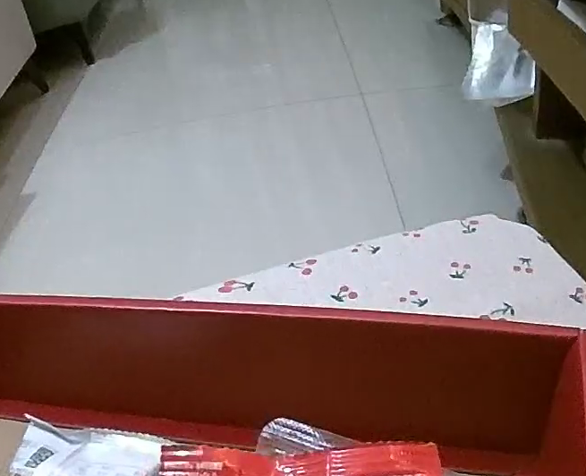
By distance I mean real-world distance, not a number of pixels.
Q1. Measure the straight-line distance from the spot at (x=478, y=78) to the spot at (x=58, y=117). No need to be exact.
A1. About 3 feet.

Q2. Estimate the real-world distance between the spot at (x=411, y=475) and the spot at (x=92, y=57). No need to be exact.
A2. It's about 5 feet.

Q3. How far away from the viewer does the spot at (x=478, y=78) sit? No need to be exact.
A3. It's 3 feet away.

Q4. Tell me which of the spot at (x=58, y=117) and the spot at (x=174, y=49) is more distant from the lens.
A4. The spot at (x=174, y=49) is the farther one.

